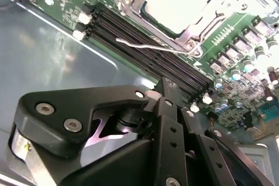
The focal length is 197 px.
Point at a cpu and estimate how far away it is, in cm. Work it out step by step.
Position in the image: (176, 4)
Edges: (145, 8), (202, 8)
Size in the image = 202 - 145 = 57 px
Actual size ≈ 4.8 cm
Distance from the camera = focal length × actual size / size in the image = 197 × 4.8 / 57 = 16.6 cm
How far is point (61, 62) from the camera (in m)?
0.187
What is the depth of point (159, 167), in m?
0.068
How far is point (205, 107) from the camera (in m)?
0.251
